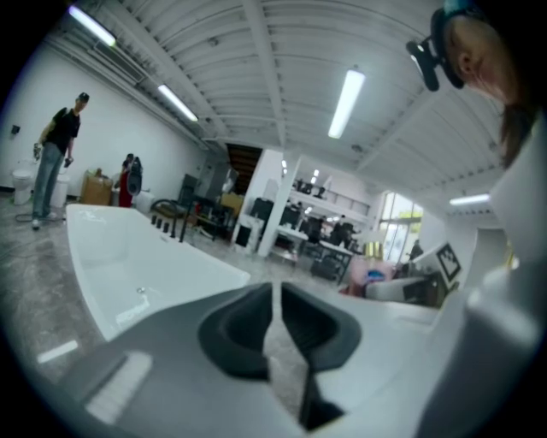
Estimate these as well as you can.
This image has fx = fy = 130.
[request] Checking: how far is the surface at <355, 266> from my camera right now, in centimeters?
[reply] Estimated at 17.2 cm.
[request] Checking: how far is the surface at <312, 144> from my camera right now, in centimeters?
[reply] The surface at <312, 144> sits about 274.7 cm away.
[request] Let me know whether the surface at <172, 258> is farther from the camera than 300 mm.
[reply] Yes
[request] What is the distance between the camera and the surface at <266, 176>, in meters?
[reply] 3.925 m, roughly.
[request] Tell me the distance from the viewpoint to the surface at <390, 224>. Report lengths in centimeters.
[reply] Maybe 592.7 cm.
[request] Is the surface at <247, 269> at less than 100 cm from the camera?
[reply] No
